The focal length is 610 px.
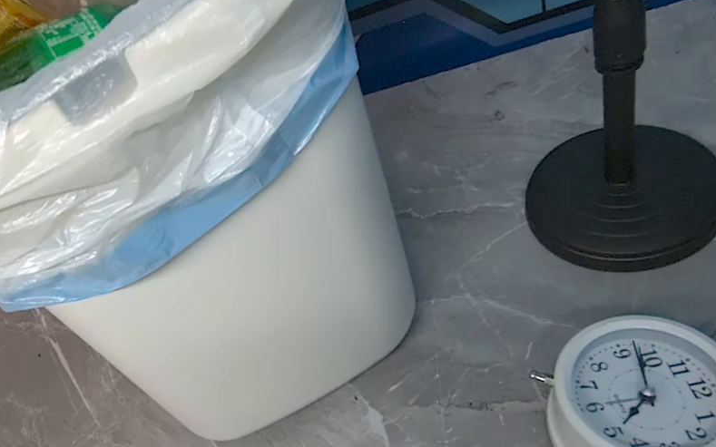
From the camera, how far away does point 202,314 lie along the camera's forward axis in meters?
0.308

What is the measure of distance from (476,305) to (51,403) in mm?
365

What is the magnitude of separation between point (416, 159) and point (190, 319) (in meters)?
0.303

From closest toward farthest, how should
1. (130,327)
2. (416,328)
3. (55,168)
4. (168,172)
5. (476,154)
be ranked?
(55,168) < (168,172) < (130,327) < (416,328) < (476,154)

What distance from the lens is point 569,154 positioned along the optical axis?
1.617ft

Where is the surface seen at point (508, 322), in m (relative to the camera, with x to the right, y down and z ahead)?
(0.093, 0.062, 0.438)

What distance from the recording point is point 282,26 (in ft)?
0.782

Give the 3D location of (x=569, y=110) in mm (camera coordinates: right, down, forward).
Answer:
(159, -84, 547)

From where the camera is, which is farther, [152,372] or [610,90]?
[610,90]

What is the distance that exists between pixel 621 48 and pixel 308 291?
21.0 centimetres

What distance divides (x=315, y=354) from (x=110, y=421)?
8.25 inches

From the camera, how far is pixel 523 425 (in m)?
0.391

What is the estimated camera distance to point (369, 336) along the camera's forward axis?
40.1cm

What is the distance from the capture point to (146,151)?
21.8 cm

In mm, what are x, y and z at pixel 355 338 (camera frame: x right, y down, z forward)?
(-5, 68, 392)

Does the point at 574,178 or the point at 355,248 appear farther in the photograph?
the point at 574,178

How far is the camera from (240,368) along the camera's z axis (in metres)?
0.354

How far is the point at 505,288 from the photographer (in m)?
0.455

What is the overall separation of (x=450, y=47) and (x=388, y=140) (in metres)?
0.113

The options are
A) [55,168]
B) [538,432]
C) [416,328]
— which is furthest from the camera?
[416,328]

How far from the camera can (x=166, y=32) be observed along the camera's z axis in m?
0.202

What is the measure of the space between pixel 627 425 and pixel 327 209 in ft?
0.588

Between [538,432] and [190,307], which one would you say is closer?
[190,307]
